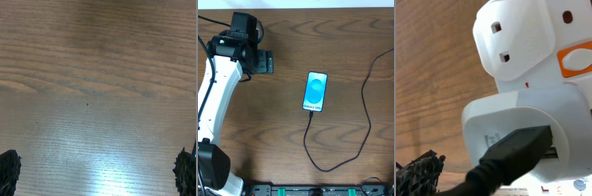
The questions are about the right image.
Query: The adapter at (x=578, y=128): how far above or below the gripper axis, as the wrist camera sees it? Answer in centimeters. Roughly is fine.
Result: up 3 cm
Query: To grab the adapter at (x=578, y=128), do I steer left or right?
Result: right
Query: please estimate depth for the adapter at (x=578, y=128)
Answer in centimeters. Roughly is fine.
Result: approximately 7 cm
